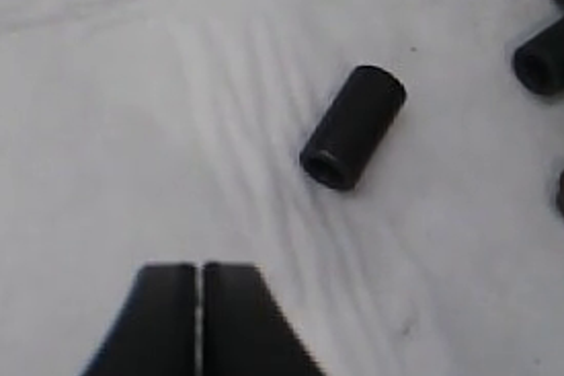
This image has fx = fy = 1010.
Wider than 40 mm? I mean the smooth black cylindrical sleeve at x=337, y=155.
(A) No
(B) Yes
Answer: A
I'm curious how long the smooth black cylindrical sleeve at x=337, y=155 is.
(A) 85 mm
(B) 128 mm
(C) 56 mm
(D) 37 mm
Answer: D
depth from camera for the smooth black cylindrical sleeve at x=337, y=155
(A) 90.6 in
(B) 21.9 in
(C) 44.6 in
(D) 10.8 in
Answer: D
